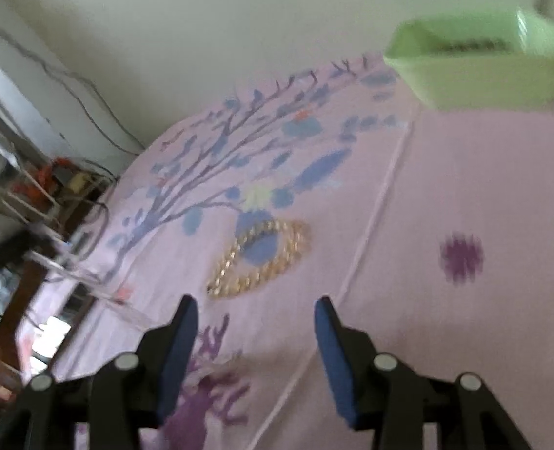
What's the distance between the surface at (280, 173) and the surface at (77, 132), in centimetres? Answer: 71 cm
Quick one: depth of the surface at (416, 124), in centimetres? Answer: 22 cm
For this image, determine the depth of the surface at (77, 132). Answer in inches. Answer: 26 in
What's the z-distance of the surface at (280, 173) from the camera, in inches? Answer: 11 in
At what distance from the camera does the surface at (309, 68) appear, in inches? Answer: 17 in
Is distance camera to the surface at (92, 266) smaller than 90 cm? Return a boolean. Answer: true
